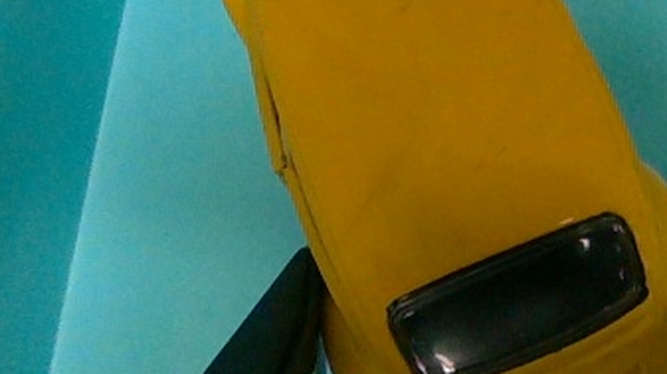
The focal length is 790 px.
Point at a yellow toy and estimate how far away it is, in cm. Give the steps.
Location: (519, 313)
Edge pixels: (307, 239), (621, 116)
Span in the image = sqrt((621 - 307)^2 + (239 - 116)^2) = 337 px
Actual span: about 3.4 cm
Depth = focal length * actual span / span in the image = 790 * 3.4 / 337 = 8.0 cm
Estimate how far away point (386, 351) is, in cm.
7.5
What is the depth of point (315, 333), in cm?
7.9
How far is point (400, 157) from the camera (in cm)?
7.8
